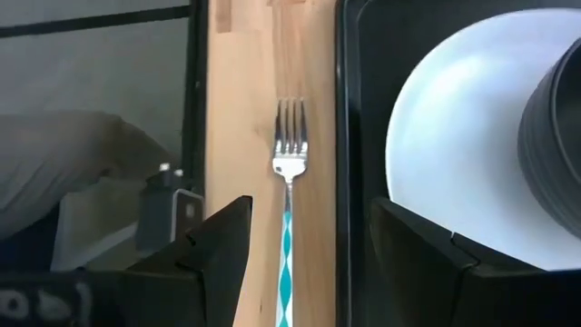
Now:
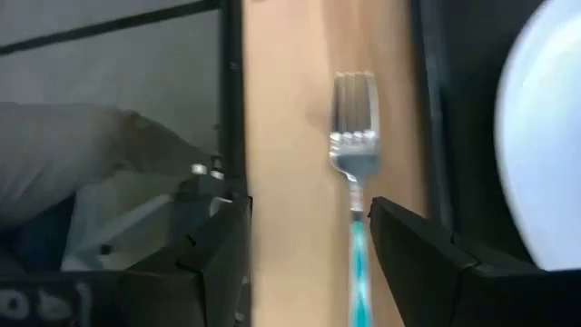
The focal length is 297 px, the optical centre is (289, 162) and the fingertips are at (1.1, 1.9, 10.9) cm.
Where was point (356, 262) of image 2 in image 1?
[286, 244]
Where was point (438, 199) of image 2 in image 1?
[346, 196]
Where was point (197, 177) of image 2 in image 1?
[162, 173]
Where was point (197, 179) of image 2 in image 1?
[162, 175]
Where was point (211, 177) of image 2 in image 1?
[174, 174]
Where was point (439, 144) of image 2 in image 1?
[350, 155]
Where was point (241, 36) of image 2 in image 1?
[206, 59]
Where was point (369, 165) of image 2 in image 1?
[300, 169]
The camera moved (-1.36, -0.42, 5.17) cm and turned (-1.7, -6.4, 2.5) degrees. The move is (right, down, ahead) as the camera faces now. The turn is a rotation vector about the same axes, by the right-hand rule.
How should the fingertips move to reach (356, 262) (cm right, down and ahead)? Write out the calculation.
Same point in image 1: (286, 244)
Lens distortion: small
Without the rotation = (286, 244) rotated by (1.7, 6.4, -2.5) degrees = (323, 234)
Disparity in x = 323 - 356 = -33 px
Pixels from centre = 323 - 289 = 34 px
Depth = (focal length · move right - pixels from centre · move ahead) / disparity = (297 · (-1.36) - 34 · 5.17) / (-33) = (-403.92 - 175.78) / (-33) = -579.7 / (-33) = 17.6 cm
Right of the camera = (x - centre x) · depth / focal length = (356 - 289) · 17.6 / 297 = 4.0 cm
Down from the camera = (y - centre y) · depth / focal length = (262 - 162) · 17.6 / 297 = 5.9 cm
Offset = (right, down, depth) - fingertips = (4.0, 5.9, 17.6) - (1.1, 1.9, 10.9) = (2.9, 4.0, 6.7) cm
If I closed now, would that point be between the fingertips? no
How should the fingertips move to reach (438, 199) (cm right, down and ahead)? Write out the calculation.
Same point in image 1: (346, 196)
Lens distortion: small
Without the rotation = (346, 196) rotated by (1.7, 6.4, -2.5) degrees = (382, 185)
Disparity in x = 382 - 438 = -56 px
Pixels from centre = 382 - 289 = 93 px
Depth = (focal length · move right - pixels from centre · move ahead) / disparity = (297 · (-1.36) - 93 · 5.17) / (-56) = (-403.92 - 480.81) / (-56) = -884.73 / (-56) = 15.8 cm
Right of the camera = (x - centre x) · depth / focal length = (438 - 289) · 15.8 / 297 = 7.9 cm
Down from the camera = (y - centre y) · depth / focal length = (199 - 162) · 15.8 / 297 = 2.0 cm
Offset = (right, down, depth) - fingertips = (7.9, 2.0, 15.8) - (1.1, 1.9, 10.9) = (6.8, 0.1, 4.9) cm
If I closed now, would that point be between the fingertips? no
